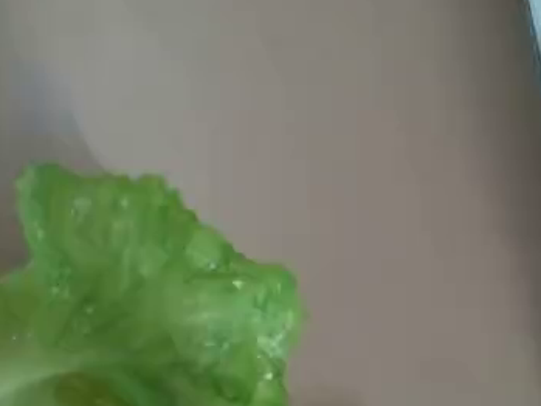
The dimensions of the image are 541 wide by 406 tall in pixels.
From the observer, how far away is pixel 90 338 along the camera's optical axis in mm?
146

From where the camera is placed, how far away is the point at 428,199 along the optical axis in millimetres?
400

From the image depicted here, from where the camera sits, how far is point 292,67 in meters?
0.362

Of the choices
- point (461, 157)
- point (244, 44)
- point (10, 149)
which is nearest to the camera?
point (10, 149)

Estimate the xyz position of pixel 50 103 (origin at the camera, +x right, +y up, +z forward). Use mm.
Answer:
(-119, 54, 321)

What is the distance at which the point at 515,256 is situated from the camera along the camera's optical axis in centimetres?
42.6

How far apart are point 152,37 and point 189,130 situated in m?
0.054

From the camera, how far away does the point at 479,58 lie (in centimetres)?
40.0

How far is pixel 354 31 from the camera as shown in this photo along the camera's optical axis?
372 mm

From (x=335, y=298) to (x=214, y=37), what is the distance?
0.575 ft

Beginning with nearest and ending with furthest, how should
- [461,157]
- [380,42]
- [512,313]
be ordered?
[380,42] → [461,157] → [512,313]

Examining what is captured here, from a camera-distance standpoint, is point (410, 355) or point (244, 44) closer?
point (244, 44)

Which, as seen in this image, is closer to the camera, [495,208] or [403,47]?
[403,47]

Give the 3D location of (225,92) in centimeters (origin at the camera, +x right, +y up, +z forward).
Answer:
(-2.7, 6.3, 35.1)

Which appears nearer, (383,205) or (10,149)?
(10,149)

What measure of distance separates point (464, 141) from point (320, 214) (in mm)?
107

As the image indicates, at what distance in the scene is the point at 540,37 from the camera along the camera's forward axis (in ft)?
1.345

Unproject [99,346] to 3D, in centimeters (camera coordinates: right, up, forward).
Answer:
(-4.3, -3.6, 14.5)

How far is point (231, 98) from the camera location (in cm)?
35.3

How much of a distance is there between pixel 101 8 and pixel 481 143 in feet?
0.818

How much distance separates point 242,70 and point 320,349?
0.593 feet

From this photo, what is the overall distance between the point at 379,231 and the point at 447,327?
8.8 centimetres

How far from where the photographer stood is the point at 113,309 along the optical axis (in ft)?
0.484
